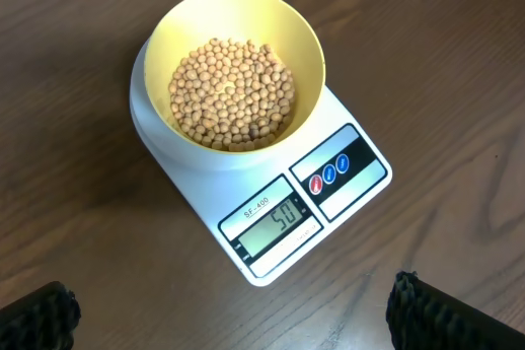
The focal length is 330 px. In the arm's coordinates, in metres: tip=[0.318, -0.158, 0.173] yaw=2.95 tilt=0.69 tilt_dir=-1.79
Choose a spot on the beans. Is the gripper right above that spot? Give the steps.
Beans: pixel (230, 91)
Going straight down, the gripper lands at: (224, 275)
Gap right in the image ≈ 0.002 m
Gap up in the image ≈ 0.138 m
Image right, in the arm's axes = (cos(yaw), sin(yaw)) = (cos(2.95), sin(2.95)) = (-0.982, 0.190)
Image up, in the arm's axes = (-sin(yaw), cos(yaw)) = (-0.190, -0.982)
Move = gap right × image right + gap up × image up = 0.002 × (-0.982, 0.190) + 0.138 × (-0.190, -0.982) = (-0.028, -0.135) m
Target = tip + move = (0.318, -0.158) + (-0.028, -0.135) = (0.290, -0.293) m
Distance to move = √((-0.028)² + (-0.135)²) = 0.138 m
Lined up (within 0.02 m)? 0.138 ≥ 0.02, so no
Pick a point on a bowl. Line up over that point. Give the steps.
Bowl: pixel (304, 43)
Going straight down, the gripper lands at: (224, 275)
Gap right in the image ≈ 0.053 m
Gap up in the image ≈ 0.162 m
Image right, in the arm's axes = (cos(yaw), sin(yaw)) = (cos(2.95), sin(2.95)) = (-0.982, 0.190)
Image up, in the arm's axes = (-sin(yaw), cos(yaw)) = (-0.190, -0.982)
Move = gap right × image right + gap up × image up = 0.053 × (-0.982, 0.190) + 0.162 × (-0.190, -0.982) = (-0.083, -0.149) m
Target = tip + move = (0.318, -0.158) + (-0.083, -0.149) = (0.235, -0.307) m
Distance to move = √((-0.083)² + (-0.149)²) = 0.171 m
Lined up before moving (within 0.02 m)? 0.171 ≥ 0.02, so no
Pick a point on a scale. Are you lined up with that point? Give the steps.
Scale: pixel (209, 191)
Going straight down, the gripper lands at: (224, 275)
Gap right in the image ≈ -0.014 m
Gap up in the image ≈ 0.066 m
Image right, in the arm's axes = (cos(yaw), sin(yaw)) = (cos(2.95), sin(2.95)) = (-0.982, 0.190)
Image up, in the arm's axes = (-sin(yaw), cos(yaw)) = (-0.190, -0.982)
Move = gap right × image right + gap up × image up = -0.014 × (-0.982, 0.190) + 0.066 × (-0.190, -0.982) = (0.001, -0.067) m
Target = tip + move = (0.318, -0.158) + (0.001, -0.067) = (0.319, -0.225) m
Distance to move = √(0.001² + (-0.067)²) = 0.067 m
Lined up (within 0.02 m)? 0.067 ≥ 0.02, so no
